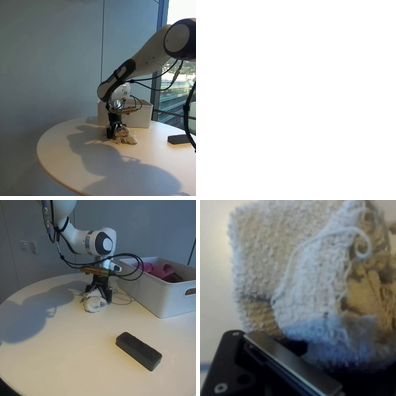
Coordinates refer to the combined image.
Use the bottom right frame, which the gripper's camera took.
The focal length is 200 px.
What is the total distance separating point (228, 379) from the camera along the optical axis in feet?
0.252

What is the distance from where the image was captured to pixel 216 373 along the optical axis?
80mm

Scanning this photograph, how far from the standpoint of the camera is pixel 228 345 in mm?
98

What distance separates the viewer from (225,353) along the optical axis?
0.301 feet

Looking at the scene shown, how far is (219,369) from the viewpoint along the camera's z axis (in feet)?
0.269

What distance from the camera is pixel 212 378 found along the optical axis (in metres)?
0.077

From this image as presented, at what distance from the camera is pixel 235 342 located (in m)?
0.100

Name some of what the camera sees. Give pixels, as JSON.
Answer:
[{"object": "white towel", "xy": [315, 278]}]
